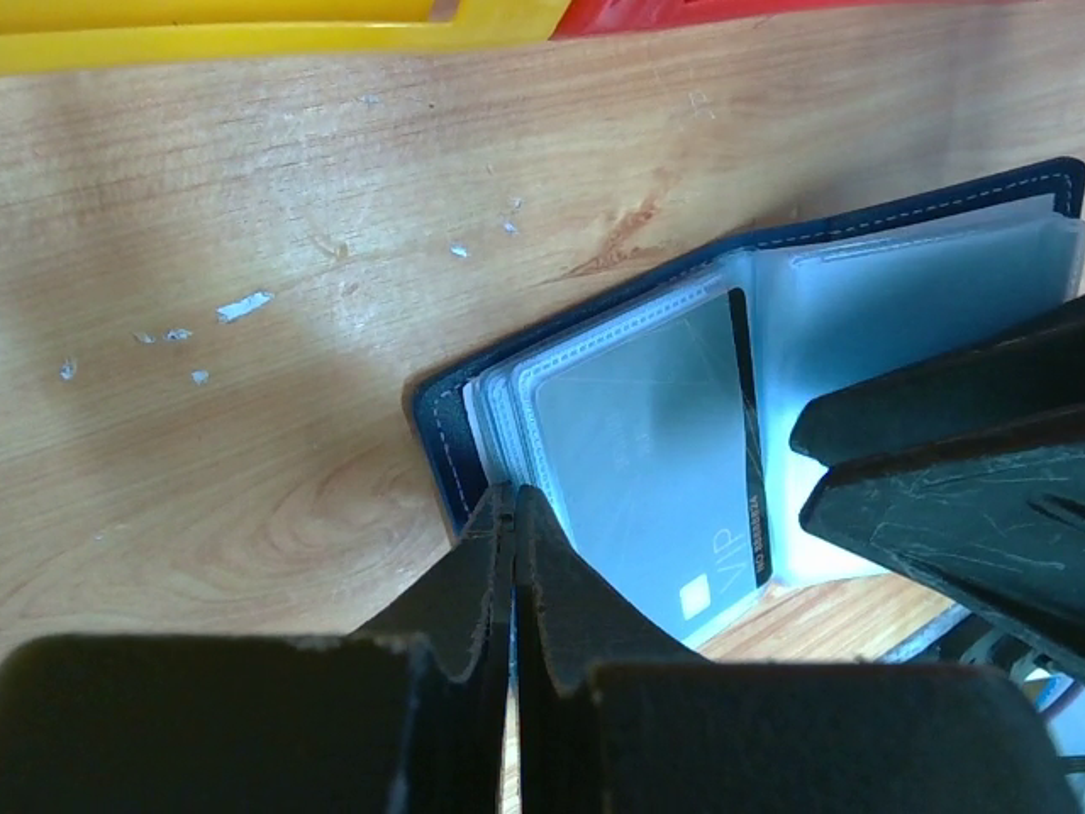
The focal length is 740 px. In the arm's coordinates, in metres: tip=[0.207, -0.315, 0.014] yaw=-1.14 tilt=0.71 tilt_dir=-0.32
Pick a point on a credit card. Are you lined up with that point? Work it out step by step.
Credit card: pixel (636, 445)
Where the gripper would land if it went straight down: (493, 483)
Error right in the picture ~ 0.028 m
Error up in the picture ~ 0.008 m
Picture right, in the arm's axes = (cos(yaw), sin(yaw)) = (cos(-1.14), sin(-1.14)) = (0.418, -0.909)
Picture up, in the arm's axes = (-sin(yaw), cos(yaw)) = (0.909, 0.418)
Move = error right * picture right + error up * picture up = 0.028 * (0.418, -0.909) + 0.008 * (0.909, 0.418) = (0.019, -0.022) m
Goal = tip + move = (0.207, -0.315) + (0.019, -0.022) = (0.226, -0.337) m
Length of the move = sqrt(0.019**2 + (-0.022)**2) = 0.029 m
Lined up (within 0.02 m)? 0.029 >= 0.02, so no
